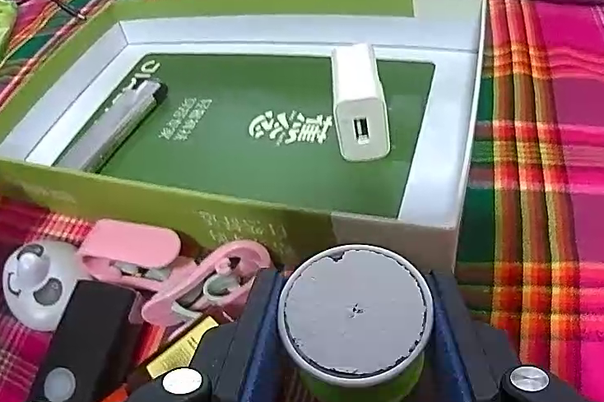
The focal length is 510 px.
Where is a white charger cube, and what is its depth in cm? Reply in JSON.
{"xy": [359, 99], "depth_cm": 19.5}
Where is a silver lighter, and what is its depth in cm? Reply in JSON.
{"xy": [114, 122], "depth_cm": 24.5}
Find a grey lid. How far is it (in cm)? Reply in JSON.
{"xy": [355, 323], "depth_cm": 10.4}
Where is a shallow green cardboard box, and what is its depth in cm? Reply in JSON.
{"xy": [221, 202], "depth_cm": 16.4}
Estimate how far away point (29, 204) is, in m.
0.223
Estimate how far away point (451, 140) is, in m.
0.218
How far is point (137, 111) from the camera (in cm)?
25.1
